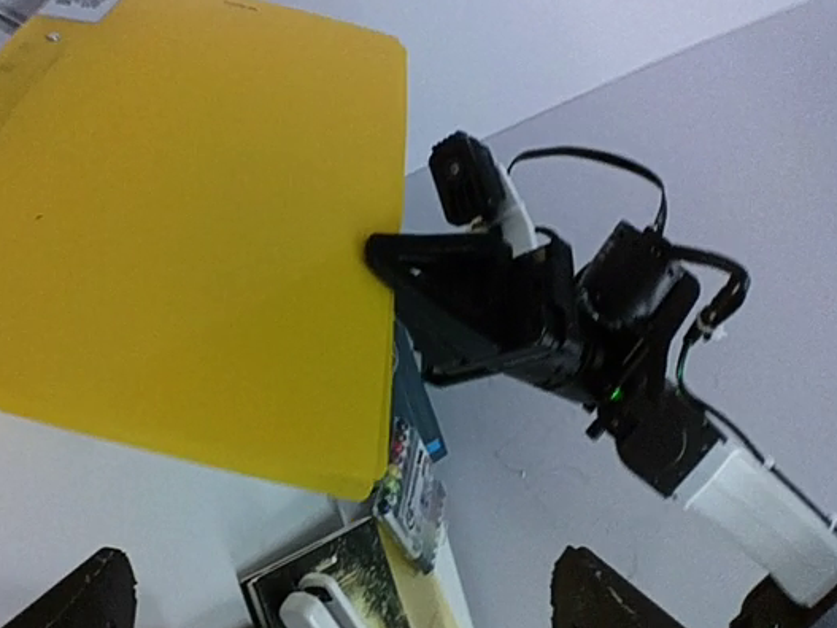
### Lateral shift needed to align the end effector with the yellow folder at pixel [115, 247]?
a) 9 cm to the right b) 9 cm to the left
b)

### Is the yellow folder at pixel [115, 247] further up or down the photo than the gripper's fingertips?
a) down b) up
b)

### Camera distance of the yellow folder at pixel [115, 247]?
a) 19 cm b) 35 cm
a)

